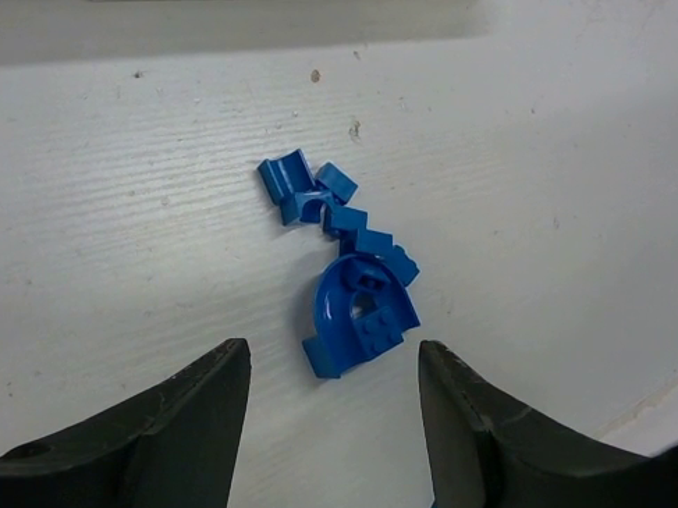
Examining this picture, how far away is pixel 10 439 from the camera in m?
0.163

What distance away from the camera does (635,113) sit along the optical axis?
32.6 centimetres

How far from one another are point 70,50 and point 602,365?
0.276 metres

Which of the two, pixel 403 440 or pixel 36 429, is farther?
pixel 403 440

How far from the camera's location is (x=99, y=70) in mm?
194

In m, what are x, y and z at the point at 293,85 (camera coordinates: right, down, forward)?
(-0.018, -0.068, 0.226)

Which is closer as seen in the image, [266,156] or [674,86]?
[266,156]

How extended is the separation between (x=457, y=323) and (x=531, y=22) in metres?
0.173

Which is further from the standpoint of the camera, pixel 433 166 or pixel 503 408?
pixel 433 166

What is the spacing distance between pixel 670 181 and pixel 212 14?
11.13 inches

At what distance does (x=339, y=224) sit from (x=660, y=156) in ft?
0.772

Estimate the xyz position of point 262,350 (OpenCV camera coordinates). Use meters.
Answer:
(-0.028, 0.036, 0.201)

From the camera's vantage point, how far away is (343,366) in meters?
0.197

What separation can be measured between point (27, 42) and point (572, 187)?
25.3cm

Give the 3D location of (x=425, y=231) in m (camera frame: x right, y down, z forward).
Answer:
(0.039, -0.010, 0.242)

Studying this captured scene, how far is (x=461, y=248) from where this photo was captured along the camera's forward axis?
25.0cm

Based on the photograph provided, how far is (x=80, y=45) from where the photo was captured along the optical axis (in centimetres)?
19.3

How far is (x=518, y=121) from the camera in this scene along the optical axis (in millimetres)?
280

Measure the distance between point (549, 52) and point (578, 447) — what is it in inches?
10.94

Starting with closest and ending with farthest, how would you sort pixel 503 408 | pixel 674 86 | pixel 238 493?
pixel 503 408 < pixel 238 493 < pixel 674 86

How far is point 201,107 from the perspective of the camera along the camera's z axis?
20.8 centimetres

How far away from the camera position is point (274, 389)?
20.0 centimetres

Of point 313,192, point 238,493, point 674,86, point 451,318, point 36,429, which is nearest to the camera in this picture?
point 36,429
